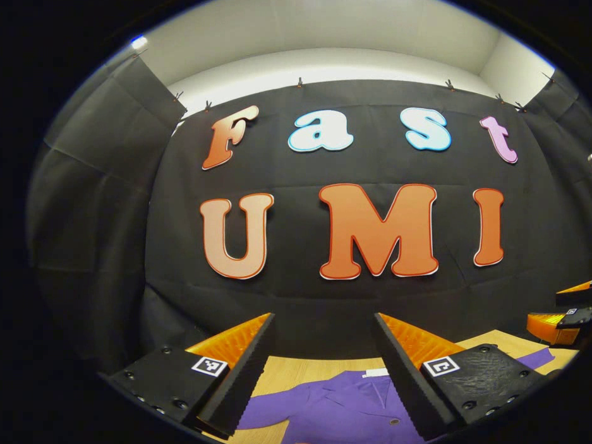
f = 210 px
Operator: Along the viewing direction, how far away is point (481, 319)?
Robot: Its depth is about 47.7 centimetres.
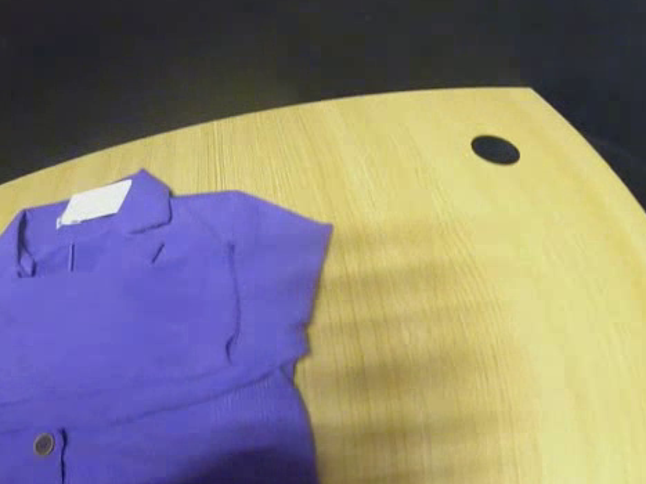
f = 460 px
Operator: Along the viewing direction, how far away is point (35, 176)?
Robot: Its depth is about 53.7 centimetres.
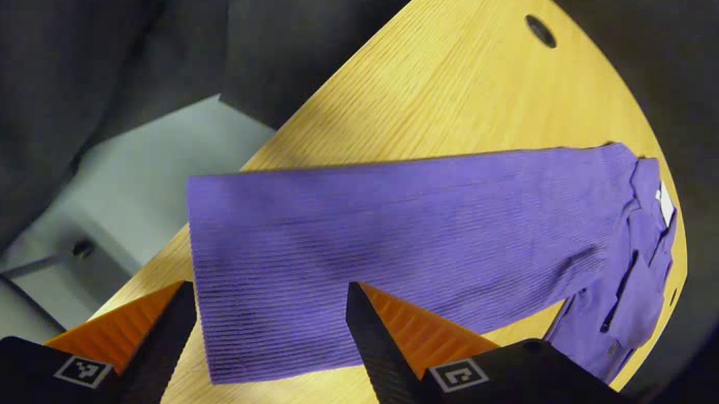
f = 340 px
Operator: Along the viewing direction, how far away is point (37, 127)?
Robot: Its depth is about 32.2 centimetres.
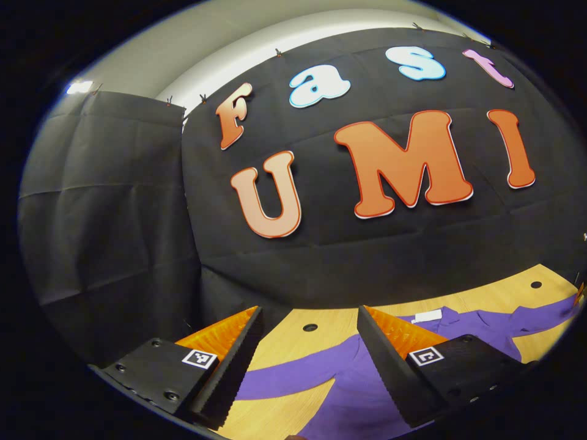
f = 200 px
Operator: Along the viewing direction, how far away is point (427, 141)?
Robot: Its depth is about 42.3 centimetres.
